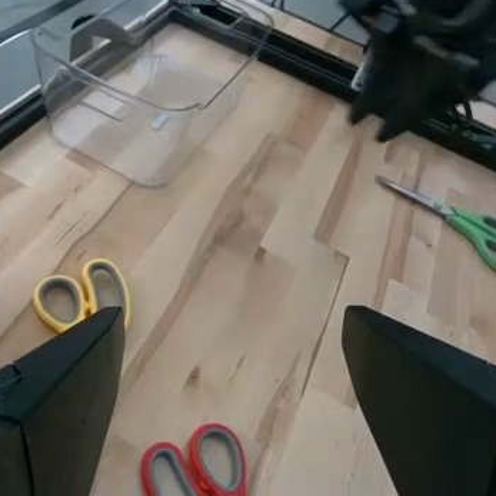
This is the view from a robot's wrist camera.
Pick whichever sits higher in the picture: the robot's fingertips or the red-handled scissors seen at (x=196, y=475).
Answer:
The robot's fingertips
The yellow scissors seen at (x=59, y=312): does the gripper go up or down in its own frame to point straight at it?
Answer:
Down
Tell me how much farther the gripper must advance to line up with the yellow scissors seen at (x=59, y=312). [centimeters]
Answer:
23.3 cm
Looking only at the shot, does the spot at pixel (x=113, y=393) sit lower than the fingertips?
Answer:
Yes
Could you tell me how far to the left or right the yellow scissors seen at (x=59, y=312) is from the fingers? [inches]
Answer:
Left: 4.7 in
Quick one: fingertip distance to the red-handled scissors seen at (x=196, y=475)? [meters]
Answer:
0.246 m
